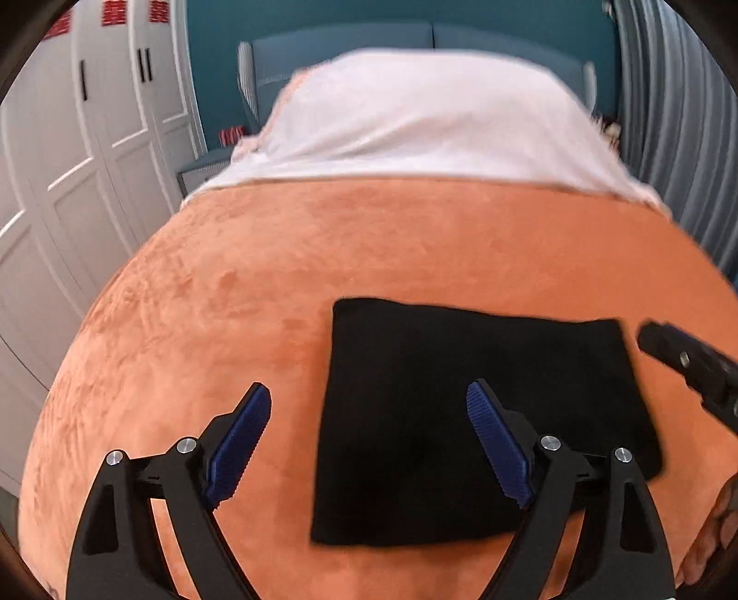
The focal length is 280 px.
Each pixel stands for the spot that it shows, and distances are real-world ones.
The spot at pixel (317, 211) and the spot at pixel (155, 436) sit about 49.8 centimetres from each other.
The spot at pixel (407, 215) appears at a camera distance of 52.6 centimetres.
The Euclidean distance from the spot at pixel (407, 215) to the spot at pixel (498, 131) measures 43.6 centimetres.
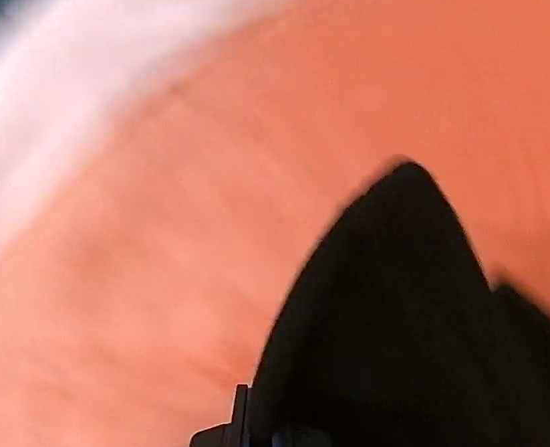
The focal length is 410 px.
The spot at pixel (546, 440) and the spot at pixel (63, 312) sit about 43.6 centimetres from each other.
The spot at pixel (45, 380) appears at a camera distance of 33.5 centimetres.
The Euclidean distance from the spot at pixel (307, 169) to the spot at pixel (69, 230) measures 36.6 centimetres.
